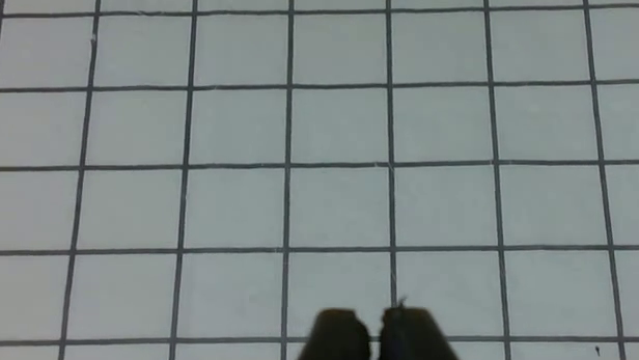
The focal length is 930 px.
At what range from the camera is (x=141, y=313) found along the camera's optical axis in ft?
1.343

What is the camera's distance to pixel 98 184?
43.0 centimetres

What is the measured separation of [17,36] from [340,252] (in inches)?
7.51

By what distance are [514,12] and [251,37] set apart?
0.126m

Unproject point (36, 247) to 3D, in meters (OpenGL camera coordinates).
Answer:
(-0.125, -0.030, -0.422)

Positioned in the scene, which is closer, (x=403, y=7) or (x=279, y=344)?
(x=279, y=344)

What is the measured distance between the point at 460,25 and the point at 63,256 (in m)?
0.211

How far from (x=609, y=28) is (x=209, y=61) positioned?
19.0 cm

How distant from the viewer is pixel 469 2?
0.446 m

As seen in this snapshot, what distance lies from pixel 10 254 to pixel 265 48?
0.148 meters

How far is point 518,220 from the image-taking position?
16.18 inches

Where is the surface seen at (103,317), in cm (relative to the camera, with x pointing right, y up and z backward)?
(-9.3, -5.9, -41.0)

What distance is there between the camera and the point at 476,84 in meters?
0.432

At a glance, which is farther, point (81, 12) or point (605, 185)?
point (81, 12)

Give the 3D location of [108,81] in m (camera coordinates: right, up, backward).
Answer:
(-0.100, 0.047, -0.446)

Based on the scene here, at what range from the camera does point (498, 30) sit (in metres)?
0.440

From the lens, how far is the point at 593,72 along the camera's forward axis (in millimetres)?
430

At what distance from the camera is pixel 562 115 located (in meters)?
0.425

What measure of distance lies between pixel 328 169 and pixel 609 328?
13.9cm

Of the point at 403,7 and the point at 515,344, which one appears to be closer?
the point at 515,344

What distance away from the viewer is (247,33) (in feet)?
1.473
